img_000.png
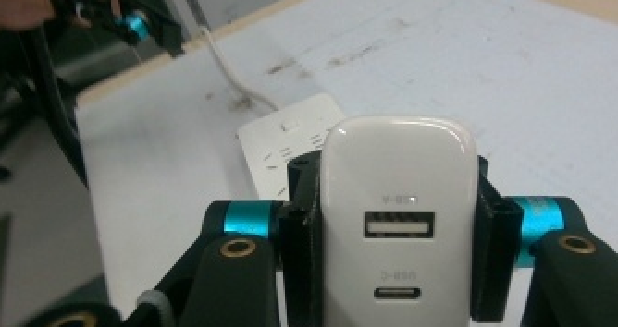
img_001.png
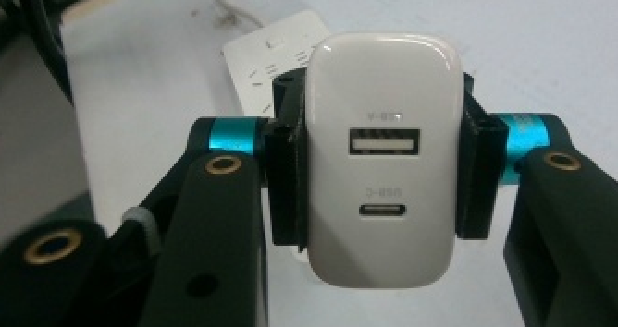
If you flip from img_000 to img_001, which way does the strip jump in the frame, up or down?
up
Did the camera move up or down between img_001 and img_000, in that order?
up
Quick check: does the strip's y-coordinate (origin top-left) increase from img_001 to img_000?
yes
